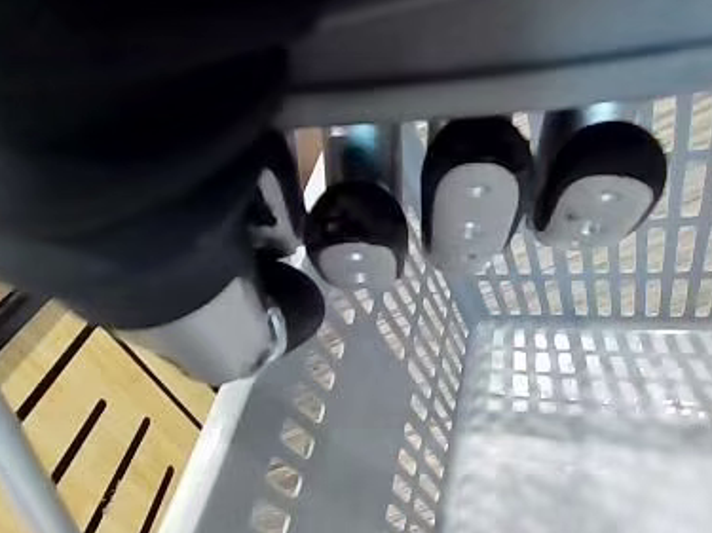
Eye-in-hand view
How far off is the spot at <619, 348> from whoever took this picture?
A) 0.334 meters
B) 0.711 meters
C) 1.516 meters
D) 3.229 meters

A

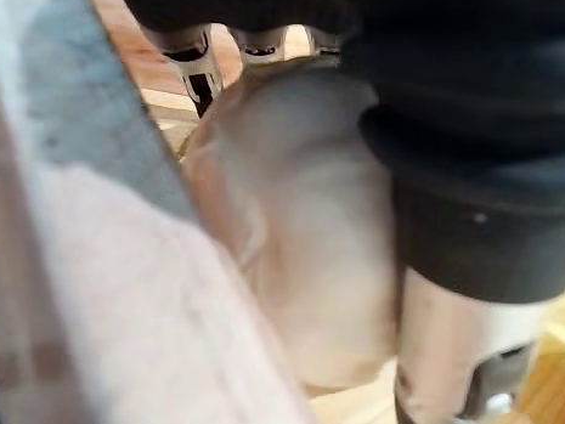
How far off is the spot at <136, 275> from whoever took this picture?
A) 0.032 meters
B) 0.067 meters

B

